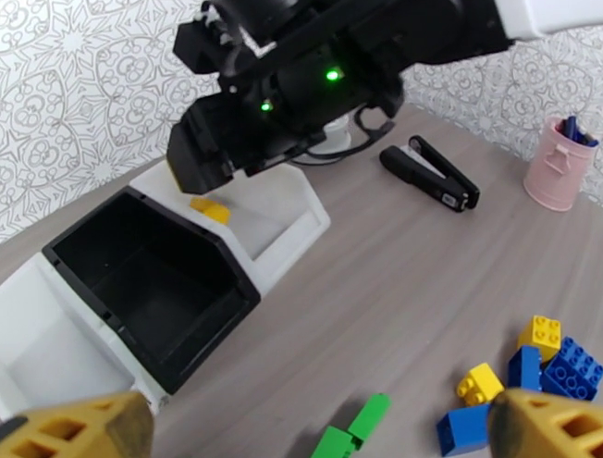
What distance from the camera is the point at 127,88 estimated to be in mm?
496

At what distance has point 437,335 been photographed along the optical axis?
34.0cm

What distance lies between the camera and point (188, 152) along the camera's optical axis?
0.277 m

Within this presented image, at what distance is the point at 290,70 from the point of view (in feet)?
0.718

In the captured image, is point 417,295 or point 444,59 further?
point 417,295

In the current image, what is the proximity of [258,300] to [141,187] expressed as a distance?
16.9cm

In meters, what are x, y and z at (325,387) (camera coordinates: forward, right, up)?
(0.303, 0.019, -0.132)

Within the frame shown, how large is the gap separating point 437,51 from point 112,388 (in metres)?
0.348

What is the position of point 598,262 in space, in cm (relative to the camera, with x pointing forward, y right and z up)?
(40.7, 40.9, -4.5)

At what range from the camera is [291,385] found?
0.998ft

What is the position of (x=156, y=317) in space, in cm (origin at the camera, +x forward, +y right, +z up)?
(34.8, -14.0, -8.5)

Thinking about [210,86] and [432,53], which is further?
[210,86]

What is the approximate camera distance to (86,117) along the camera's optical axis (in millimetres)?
471

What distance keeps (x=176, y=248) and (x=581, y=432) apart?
1.177ft

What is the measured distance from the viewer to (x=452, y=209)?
1.561ft

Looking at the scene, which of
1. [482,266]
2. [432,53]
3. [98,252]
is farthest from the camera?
[482,266]

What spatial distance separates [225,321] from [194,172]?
12.4 cm

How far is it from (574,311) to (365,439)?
0.296 meters

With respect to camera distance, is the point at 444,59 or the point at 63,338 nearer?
the point at 444,59

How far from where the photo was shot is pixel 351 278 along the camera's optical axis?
15.45 inches

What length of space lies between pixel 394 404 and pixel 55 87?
544 millimetres

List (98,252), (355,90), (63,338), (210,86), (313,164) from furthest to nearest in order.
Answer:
1. (210,86)
2. (313,164)
3. (98,252)
4. (63,338)
5. (355,90)

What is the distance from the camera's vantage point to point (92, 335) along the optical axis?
0.951ft
